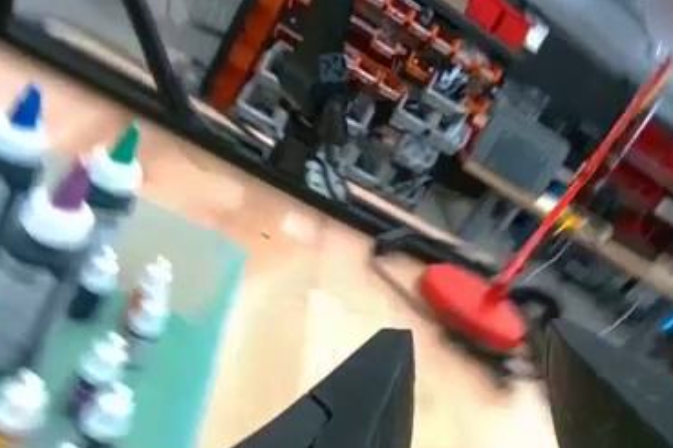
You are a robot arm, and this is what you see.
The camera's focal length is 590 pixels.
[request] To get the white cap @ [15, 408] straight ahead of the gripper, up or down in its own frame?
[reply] down
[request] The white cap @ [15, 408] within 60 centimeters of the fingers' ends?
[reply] yep
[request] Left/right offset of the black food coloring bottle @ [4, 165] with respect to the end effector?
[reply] 23.9 centimeters left
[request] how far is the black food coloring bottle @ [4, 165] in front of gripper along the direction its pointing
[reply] 21.5 centimeters
